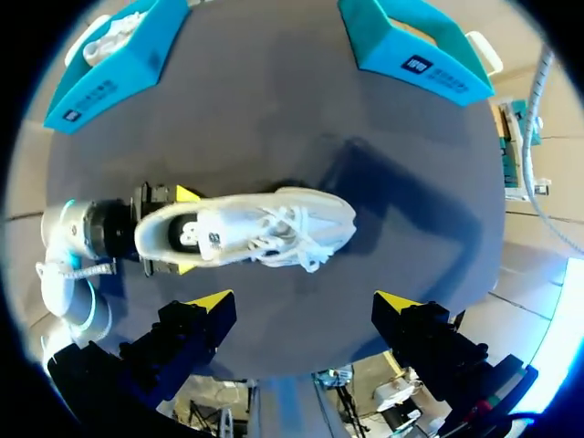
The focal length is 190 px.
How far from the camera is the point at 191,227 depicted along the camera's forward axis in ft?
0.758

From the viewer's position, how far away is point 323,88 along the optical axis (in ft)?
0.911

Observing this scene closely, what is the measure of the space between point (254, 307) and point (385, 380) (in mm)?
2199

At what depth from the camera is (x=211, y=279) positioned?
28.5 centimetres

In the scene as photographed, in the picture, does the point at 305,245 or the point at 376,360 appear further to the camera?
the point at 376,360

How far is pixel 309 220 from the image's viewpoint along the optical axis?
0.747ft

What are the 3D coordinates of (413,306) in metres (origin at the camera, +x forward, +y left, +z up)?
(0.082, -0.057, -0.043)

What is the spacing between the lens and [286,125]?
277mm

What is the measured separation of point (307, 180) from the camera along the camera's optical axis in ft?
0.966

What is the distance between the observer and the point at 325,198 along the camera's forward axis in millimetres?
245

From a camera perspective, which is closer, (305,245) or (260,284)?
(305,245)

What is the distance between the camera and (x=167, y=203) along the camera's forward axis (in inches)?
8.50

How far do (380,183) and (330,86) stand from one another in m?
0.201

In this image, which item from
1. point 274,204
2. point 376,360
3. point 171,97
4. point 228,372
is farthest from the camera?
point 376,360

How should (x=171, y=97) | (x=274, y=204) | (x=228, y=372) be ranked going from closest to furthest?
(x=274, y=204) → (x=171, y=97) → (x=228, y=372)

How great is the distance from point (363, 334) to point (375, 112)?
45.1cm

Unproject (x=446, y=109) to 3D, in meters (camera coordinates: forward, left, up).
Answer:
(0.331, -0.372, 0.303)

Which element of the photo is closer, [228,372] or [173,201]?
[173,201]

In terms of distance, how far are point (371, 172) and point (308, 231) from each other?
6.77 inches

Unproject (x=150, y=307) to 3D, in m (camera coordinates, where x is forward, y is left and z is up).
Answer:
(0.266, 0.313, -0.169)

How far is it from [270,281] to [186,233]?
15.4 cm

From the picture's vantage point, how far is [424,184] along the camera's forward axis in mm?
337

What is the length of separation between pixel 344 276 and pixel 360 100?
0.326 meters
